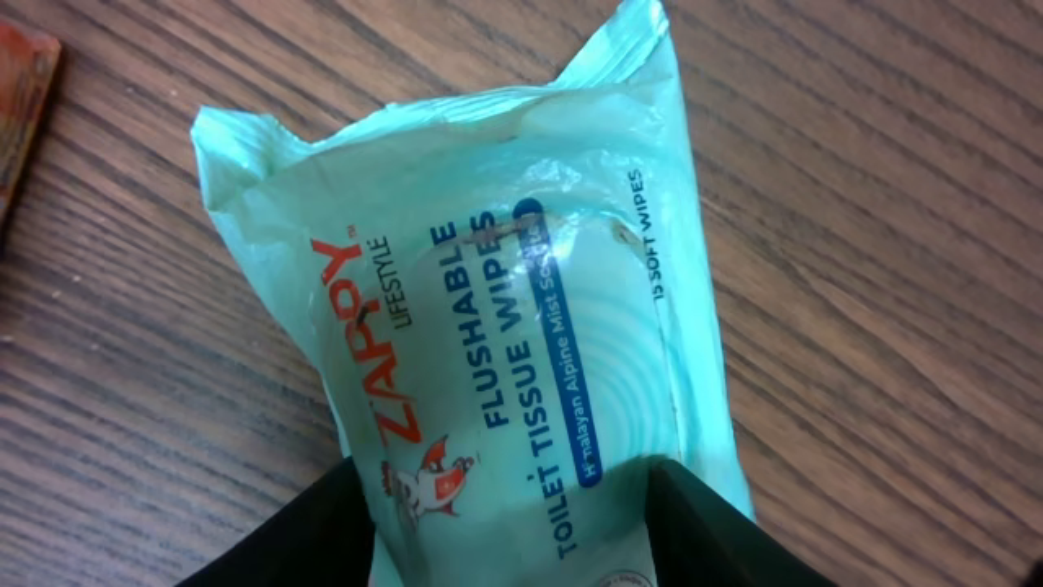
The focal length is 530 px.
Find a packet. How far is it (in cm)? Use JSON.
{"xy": [465, 243], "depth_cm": 7.5}
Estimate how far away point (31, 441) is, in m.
0.09
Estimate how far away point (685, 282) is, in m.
0.09
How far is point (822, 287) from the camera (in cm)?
11.8
